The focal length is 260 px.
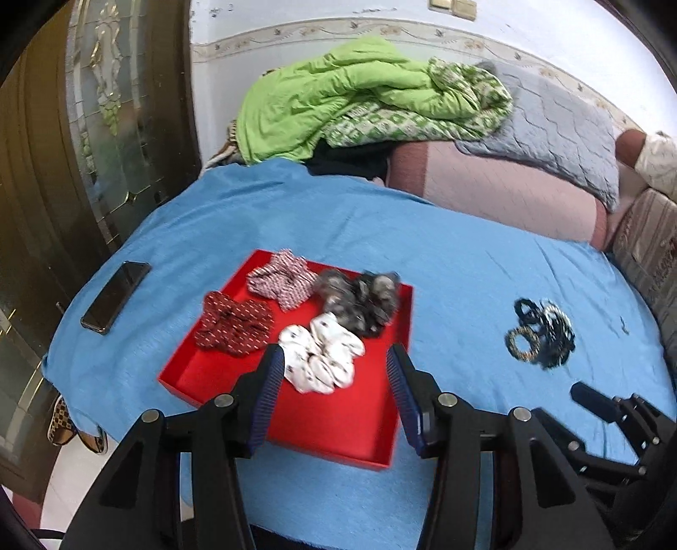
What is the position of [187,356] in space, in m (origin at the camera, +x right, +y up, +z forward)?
(-0.168, -0.083, 0.249)

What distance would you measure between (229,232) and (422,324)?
375mm

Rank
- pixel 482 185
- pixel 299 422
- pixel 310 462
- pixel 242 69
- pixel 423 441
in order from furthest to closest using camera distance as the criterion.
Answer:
1. pixel 242 69
2. pixel 482 185
3. pixel 299 422
4. pixel 310 462
5. pixel 423 441

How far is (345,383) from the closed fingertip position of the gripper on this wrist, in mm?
133

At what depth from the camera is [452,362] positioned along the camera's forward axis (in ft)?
0.948

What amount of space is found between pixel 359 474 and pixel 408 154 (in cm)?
71.1

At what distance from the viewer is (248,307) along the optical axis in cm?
28.9

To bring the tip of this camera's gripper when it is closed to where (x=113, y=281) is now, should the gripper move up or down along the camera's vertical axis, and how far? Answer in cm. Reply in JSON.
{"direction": "up", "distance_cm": 3.6}

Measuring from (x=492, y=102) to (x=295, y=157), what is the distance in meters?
0.591

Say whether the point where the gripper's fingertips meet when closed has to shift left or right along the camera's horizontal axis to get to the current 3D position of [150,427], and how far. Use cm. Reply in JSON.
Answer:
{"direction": "left", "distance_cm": 5.8}

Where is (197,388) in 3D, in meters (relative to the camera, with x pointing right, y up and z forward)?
(-0.151, -0.115, 0.235)

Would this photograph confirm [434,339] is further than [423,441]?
Yes

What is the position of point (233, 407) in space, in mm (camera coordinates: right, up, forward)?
(-33, -40, 72)

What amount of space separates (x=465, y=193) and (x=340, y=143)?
1.235 feet

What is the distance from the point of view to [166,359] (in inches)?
10.17

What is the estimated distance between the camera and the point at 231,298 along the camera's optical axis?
1.077 ft

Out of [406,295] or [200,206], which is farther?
[200,206]

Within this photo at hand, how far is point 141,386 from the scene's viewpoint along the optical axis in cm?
22.7

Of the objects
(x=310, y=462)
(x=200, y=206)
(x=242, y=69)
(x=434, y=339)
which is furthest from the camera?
(x=242, y=69)

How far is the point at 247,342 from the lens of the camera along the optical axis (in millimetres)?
261

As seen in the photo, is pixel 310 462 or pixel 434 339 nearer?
pixel 310 462

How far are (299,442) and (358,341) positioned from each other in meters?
0.116

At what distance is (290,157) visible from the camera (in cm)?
66.9

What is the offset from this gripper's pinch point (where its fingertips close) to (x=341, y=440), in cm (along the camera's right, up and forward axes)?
(0.5, -11.5, 8.4)

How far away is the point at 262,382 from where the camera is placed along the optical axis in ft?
0.283

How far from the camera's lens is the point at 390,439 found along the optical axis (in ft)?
0.648

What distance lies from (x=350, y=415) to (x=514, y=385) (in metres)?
0.216
